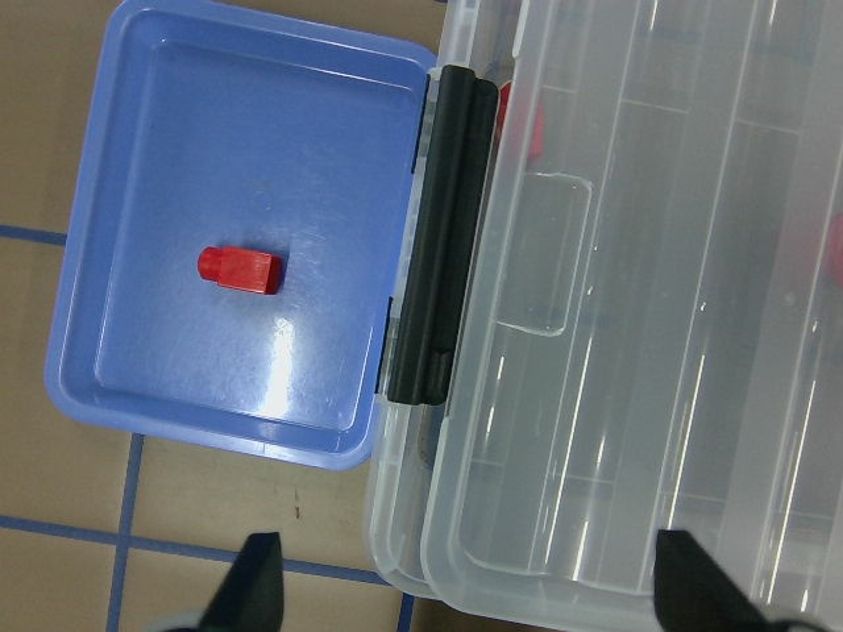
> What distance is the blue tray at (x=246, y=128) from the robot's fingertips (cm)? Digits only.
42.0
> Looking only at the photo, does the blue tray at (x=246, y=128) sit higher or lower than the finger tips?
higher
